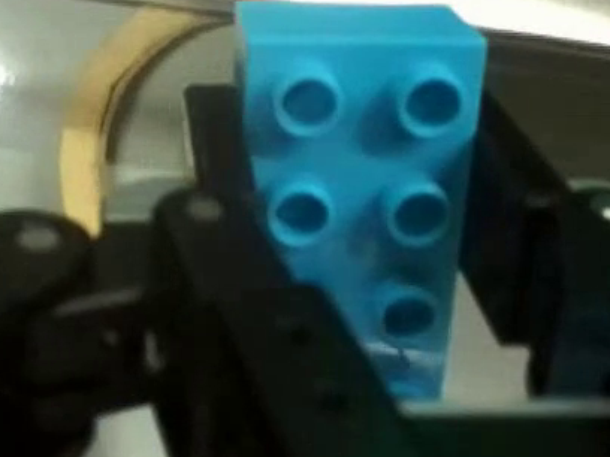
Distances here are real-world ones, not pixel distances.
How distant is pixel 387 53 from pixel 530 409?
0.210ft

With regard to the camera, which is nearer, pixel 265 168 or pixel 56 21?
pixel 265 168

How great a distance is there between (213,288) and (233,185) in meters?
0.036

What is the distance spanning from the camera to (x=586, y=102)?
34.5 cm

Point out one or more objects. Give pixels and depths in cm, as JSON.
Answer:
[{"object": "block", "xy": [362, 171], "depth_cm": 15.8}]

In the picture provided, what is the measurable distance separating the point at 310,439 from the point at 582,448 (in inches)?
1.06

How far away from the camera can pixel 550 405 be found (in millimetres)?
104

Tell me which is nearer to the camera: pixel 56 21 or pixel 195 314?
pixel 195 314

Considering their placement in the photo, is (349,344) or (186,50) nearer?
(349,344)

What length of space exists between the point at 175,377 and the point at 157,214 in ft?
0.069

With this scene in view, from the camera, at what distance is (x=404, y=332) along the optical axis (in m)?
0.169

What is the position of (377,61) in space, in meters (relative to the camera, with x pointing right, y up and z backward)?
(0.010, 0.023, -0.152)

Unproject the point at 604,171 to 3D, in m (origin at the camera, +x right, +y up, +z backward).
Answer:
(0.089, 0.018, -0.348)

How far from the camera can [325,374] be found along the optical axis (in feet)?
0.307

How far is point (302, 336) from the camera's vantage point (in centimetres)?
9.8

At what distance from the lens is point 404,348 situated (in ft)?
0.561

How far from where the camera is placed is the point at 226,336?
0.096 m

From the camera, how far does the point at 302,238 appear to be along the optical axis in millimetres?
157
